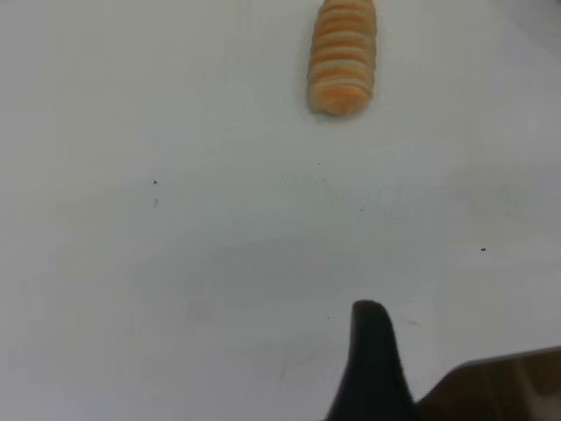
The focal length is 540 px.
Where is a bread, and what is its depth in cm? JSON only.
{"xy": [344, 56], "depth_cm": 51.0}
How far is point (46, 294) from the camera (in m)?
0.464
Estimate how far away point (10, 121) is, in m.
0.549
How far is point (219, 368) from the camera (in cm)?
42.8
